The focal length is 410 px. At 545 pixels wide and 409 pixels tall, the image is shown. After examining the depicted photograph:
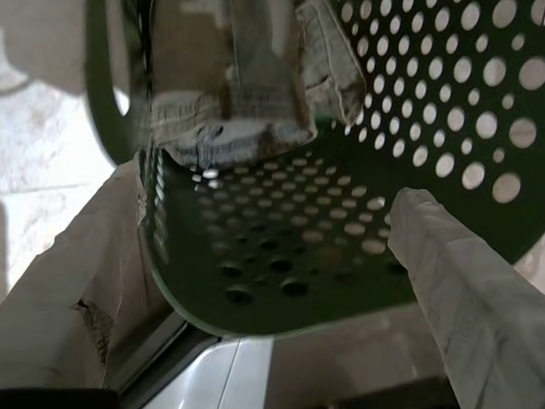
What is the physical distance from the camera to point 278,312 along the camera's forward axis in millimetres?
270

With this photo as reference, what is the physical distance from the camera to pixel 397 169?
412 millimetres

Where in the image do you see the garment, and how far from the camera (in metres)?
[238, 77], 0.360 metres

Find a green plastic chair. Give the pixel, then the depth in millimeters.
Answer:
[458,108], 354 millimeters

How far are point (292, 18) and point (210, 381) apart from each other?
320mm

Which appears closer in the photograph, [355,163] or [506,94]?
[506,94]

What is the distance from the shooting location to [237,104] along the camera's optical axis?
36.2 centimetres

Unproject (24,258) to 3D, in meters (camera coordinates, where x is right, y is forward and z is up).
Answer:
(-0.313, 0.494, -0.068)

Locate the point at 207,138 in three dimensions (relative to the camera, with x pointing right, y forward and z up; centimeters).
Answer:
(-7.2, 45.3, 7.3)

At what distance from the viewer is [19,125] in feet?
1.47

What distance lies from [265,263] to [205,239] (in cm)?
5.6

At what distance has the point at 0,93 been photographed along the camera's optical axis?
0.44m

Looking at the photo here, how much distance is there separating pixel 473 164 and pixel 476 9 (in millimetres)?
116

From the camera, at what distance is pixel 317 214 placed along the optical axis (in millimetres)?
386

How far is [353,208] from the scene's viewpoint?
392mm

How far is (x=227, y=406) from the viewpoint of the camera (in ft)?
1.12

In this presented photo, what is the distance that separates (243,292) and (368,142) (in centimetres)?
24.6

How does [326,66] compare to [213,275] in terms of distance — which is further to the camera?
[326,66]
